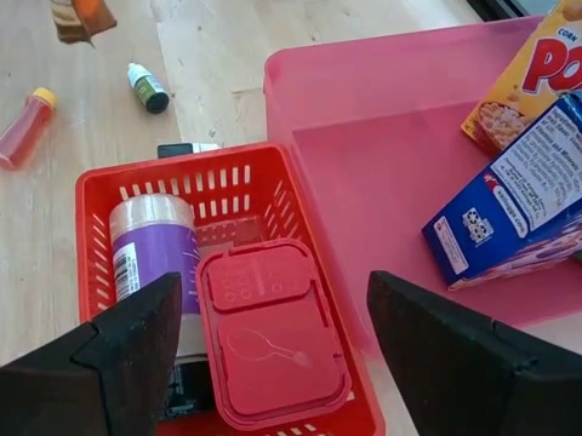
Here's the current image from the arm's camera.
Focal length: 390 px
**Relative to the brown packet at column 84, row 18, is a leftward gripper move in the camera view a move toward or away from it?
[A] away from
[B] toward**
B

**Someone sharing the camera's viewpoint is told to glance toward the brown packet at column 84, row 18. With 12 o'clock straight ahead, should they glance nearer 3 o'clock or 9 o'clock?
[A] 9 o'clock
[B] 3 o'clock**
A

